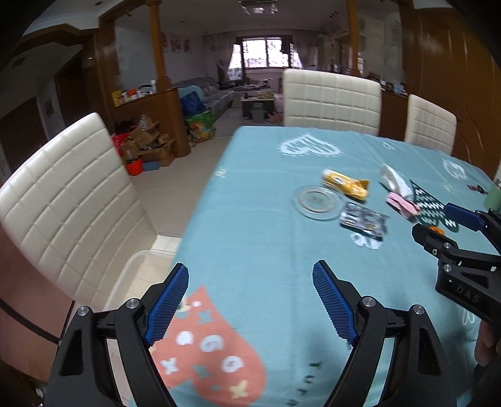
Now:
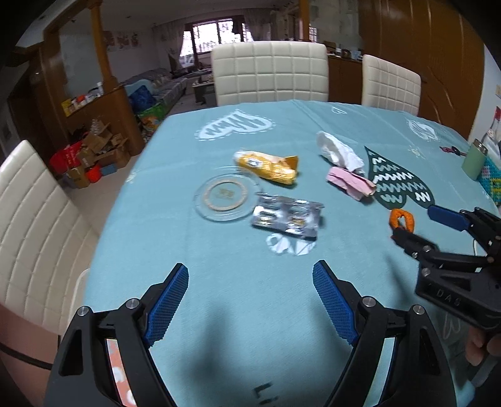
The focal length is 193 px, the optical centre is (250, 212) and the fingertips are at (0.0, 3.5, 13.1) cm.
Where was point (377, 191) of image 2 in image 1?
[419, 214]
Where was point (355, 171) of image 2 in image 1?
[406, 197]
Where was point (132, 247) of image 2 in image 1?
[238, 231]
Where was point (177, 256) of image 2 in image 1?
[285, 241]
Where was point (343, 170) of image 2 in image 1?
[398, 195]
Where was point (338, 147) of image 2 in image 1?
[396, 178]
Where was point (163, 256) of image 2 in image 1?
[272, 240]
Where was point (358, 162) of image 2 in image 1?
[408, 190]
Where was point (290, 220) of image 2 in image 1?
[366, 224]
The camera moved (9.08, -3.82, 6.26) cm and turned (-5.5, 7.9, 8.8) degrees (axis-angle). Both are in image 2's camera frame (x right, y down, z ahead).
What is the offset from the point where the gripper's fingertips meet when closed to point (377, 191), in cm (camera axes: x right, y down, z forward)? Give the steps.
Same point in image 1: (419, 214)
Lens distortion: too large to triangulate
Estimated depth ≈ 23.0 cm
Right of the camera ≈ 18.1 cm
Down from the camera ≈ -3.1 cm
Offset = (right, down, depth) - fingertips = (18.1, -3.1, 23.0) - (0.0, 3.5, 13.1) = (18.1, -6.6, 9.9) cm
If I closed now, would that point be between the fingertips? no
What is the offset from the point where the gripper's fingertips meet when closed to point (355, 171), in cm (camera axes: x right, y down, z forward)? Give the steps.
Same point in image 1: (406, 197)
Lens distortion: too large to triangulate
Estimated depth ≈ 24.9 cm
Right of the camera ≈ 15.4 cm
Down from the camera ≈ -6.1 cm
Offset = (right, down, depth) - fingertips = (15.4, -6.1, 24.9) - (0.0, 3.5, 13.1) = (15.4, -9.6, 11.8) cm
If I closed now, would that point be between the fingertips? no
